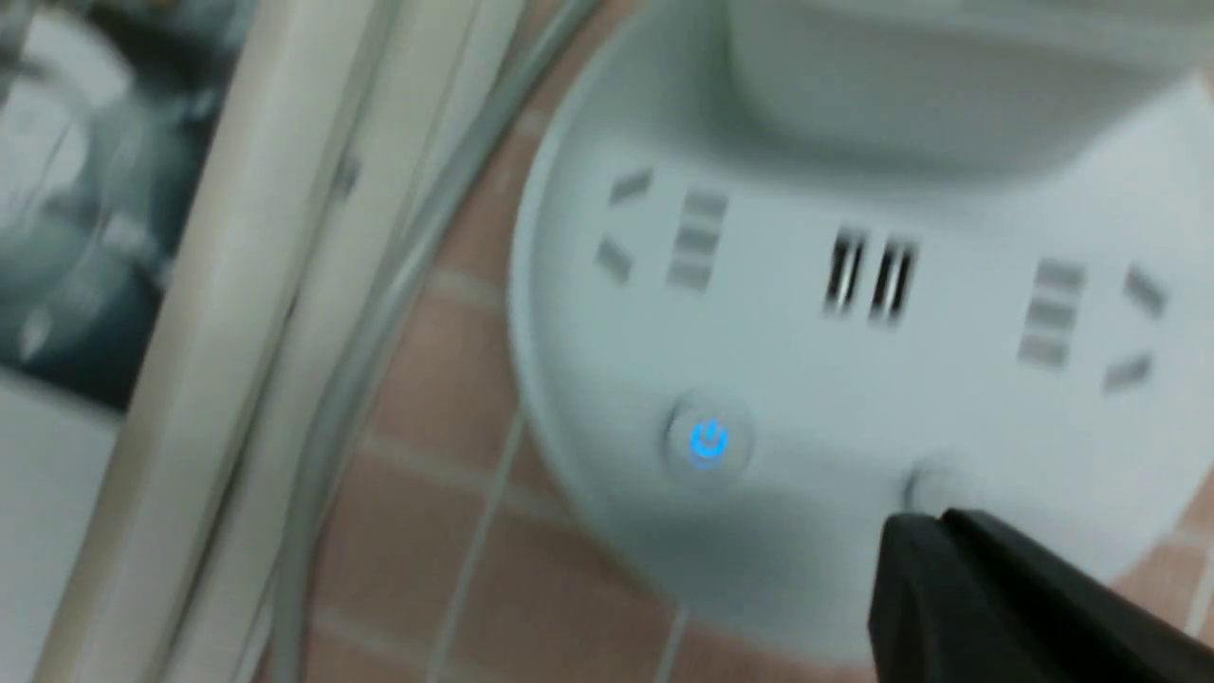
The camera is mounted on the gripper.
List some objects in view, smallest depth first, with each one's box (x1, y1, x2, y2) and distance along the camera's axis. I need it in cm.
1. round white electronic device: [509, 0, 1214, 659]; 15.4 cm
2. grey cable: [270, 0, 600, 683]; 18.8 cm

